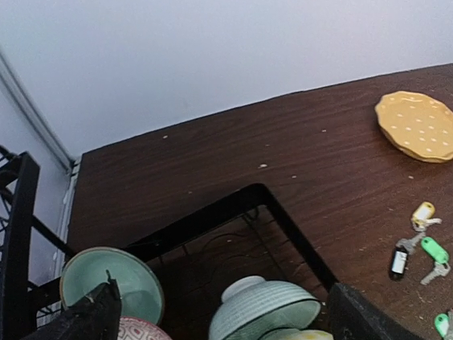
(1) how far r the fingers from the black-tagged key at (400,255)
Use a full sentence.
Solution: Measured from the fingertips, the black-tagged key at (400,255) is 31.2 cm away.
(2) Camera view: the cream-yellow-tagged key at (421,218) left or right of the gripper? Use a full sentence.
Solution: Measured against the claw, the cream-yellow-tagged key at (421,218) lies right.
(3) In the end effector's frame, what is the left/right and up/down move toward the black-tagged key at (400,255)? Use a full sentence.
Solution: The alignment correction needed for the black-tagged key at (400,255) in the gripper's own frame is 23.1 cm to the right and 14.5 cm down.
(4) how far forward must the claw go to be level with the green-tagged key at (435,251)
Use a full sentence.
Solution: In the gripper's forward direction, the gap from the tips to the green-tagged key at (435,251) measures 13.9 cm.
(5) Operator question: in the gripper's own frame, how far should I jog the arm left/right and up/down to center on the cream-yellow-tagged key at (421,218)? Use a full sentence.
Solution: The in-plane displacement from the gripper axis to the cream-yellow-tagged key at (421,218) amounts to 28.5 cm to the right and 11.8 cm down.
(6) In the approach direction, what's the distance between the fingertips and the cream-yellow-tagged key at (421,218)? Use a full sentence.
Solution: The fingertips would draw even with the cream-yellow-tagged key at (421,218) after a forward move of 19.2 cm.
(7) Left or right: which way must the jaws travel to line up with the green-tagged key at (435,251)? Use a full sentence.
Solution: The green-tagged key at (435,251) lies to the gripper's right.
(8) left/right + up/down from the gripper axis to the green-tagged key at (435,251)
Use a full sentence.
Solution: The sideways and vertical offset from the gripper's axis to the green-tagged key at (435,251) is 28.7 cm to the right and 13.7 cm down.
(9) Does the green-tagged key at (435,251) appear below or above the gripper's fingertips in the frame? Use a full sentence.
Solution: In the frame, the green-tagged key at (435,251) is above the gripper's fingertips.
